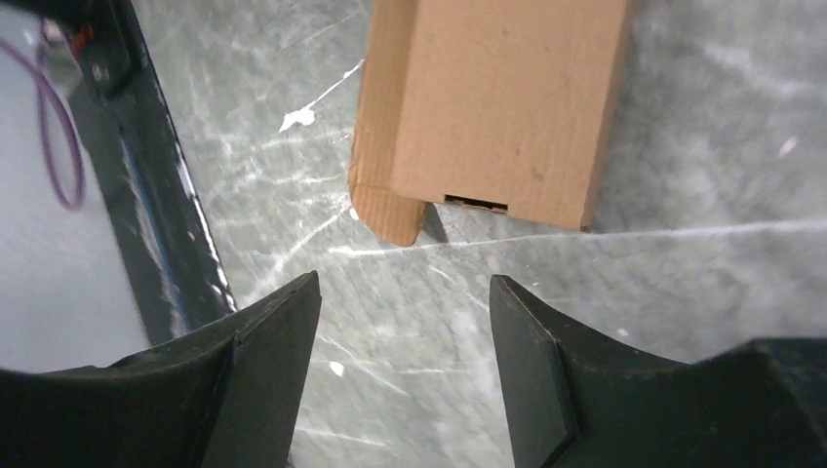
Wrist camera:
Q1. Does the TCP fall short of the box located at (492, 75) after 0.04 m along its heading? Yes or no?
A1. Yes.

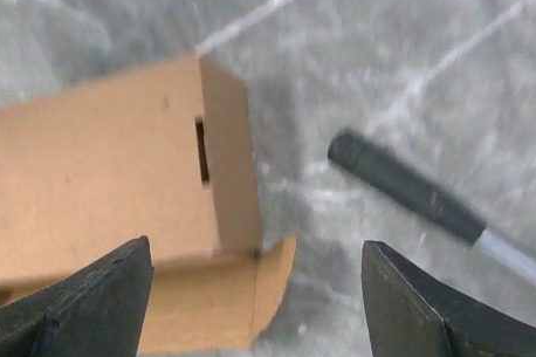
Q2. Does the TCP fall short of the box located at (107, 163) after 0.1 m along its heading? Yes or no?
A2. No.

